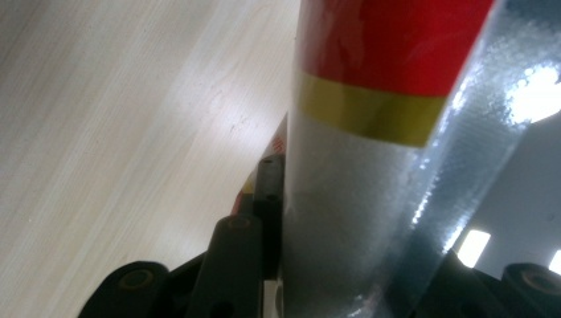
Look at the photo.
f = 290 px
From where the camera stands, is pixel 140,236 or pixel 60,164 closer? pixel 60,164
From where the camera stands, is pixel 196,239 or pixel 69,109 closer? pixel 69,109
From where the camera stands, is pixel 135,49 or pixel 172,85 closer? pixel 135,49
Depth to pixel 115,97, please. ~0.188 meters
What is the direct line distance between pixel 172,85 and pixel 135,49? ~0.047 meters
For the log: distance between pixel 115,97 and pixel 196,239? ~0.262 meters
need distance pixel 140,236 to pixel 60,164 ~0.130 meters
